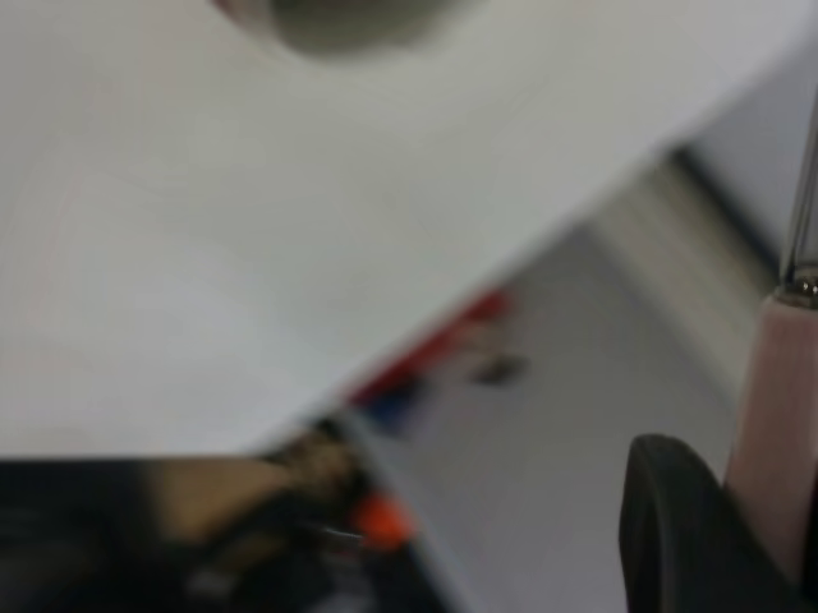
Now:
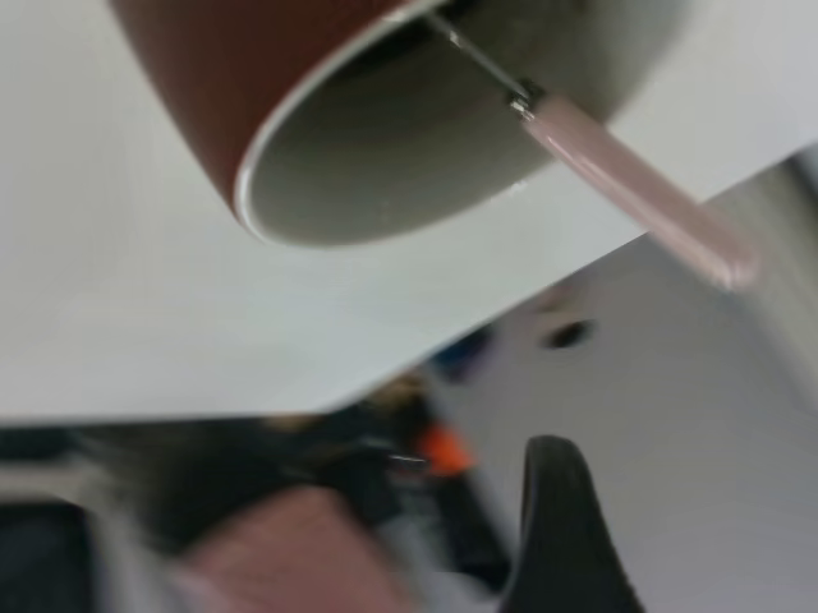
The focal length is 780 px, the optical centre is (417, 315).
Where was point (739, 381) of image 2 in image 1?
[671, 381]
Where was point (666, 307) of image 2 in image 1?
[590, 325]
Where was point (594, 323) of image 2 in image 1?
[525, 357]
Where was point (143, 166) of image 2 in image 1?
[46, 159]
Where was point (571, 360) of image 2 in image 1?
[512, 393]
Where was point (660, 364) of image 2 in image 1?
[595, 380]
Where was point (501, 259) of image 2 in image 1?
[414, 260]
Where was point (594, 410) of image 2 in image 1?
[544, 437]
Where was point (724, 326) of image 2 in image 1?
[646, 332]
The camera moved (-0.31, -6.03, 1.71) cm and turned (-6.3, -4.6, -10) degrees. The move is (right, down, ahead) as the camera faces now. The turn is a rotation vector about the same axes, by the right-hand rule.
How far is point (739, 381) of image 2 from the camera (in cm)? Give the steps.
Same point in image 1: (671, 381)
Lens distortion: small
Corrected for the turn = (671, 381) rotated by (6.3, 4.6, 10) degrees = (732, 346)
Parallax in y = 346 - 381 = -35 px
Pixels from centre = 346 - 315 = 31 px
Depth = (focal length × move down - pixels from centre × move ahead) / parallax = (780 × (-6.03) - 31 × 1.71) / (-35) = (-4703.4 - 53.01) / (-35) = -4756.41 / (-35) = 135.9 cm
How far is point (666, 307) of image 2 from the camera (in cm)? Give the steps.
Same point in image 1: (590, 325)
Lens distortion: small
Corrected for the turn = (590, 325) rotated by (6.3, 4.6, 10) degrees = (660, 275)
Parallax in y = 275 - 307 = -32 px
Pixels from centre = 275 - 315 = -40 px
Depth = (focal length × move down - pixels from centre × move ahead) / parallax = (780 × (-6.03) - (-40) × 1.71) / (-32) = (-4703.4 - (-68.4)) / (-32) = -4635 / (-32) = 144.8 cm
